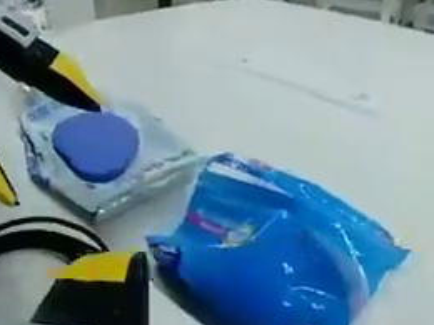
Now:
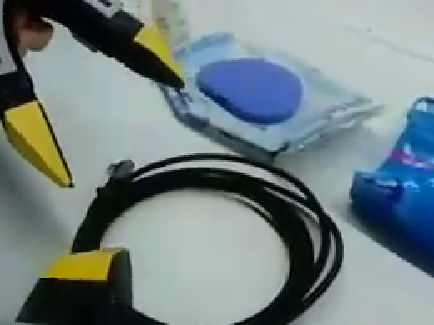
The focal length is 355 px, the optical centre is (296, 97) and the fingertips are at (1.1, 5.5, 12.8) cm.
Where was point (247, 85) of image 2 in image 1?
[89, 143]
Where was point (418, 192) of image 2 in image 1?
[196, 259]
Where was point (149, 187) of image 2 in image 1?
out of view
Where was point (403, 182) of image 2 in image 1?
[181, 249]
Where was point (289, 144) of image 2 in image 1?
[103, 206]
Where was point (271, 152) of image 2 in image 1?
[91, 213]
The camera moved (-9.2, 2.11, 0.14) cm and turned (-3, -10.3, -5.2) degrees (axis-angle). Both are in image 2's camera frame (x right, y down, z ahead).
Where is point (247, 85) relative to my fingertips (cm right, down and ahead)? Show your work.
Match in image 1: (89, 143)
Lens distortion: too large to triangulate
Estimated depth: about 30.5 cm
Right of the camera = (x - centre x) * depth / focal length = (247 - 296) * 30.5 / 355 = -4.2 cm
Down from the camera = (y - centre y) * depth / focal length = (85 - 97) * 30.5 / 355 = -1.0 cm
Offset = (right, down, depth) - fingertips = (-4.2, -1.0, 30.5) - (1.1, 5.5, 12.8) = (-5.3, -6.5, 17.7) cm
Would closing now pinch that exact spot? no
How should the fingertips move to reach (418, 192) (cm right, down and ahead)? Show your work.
Match in image 1: (196, 259)
Lens distortion: too large to triangulate
Estimated depth: about 17.5 cm
Right of the camera: about 6.4 cm
Down from the camera: about 5.0 cm
Offset = (right, down, depth) - fingertips = (6.4, 5.0, 17.5) - (1.1, 5.5, 12.8) = (5.3, -0.5, 4.7) cm
Would closing now pinch that exact spot? no
